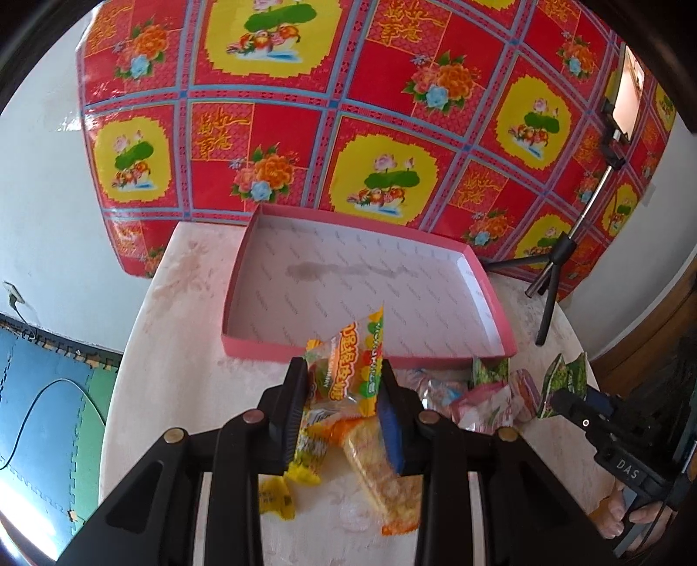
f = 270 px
[request] Estimate depth: the shallow pink box at (x=496, y=322).
[reply] 27.1 centimetres
[request] Determine the distance from the pale round bench at (x=174, y=370) to the shallow pink box at (x=496, y=322).
[reply] 32.7 centimetres
[request] I want to know how far the pale round bench at (x=174, y=370) is from the camera.
[reply] 17.0 centimetres
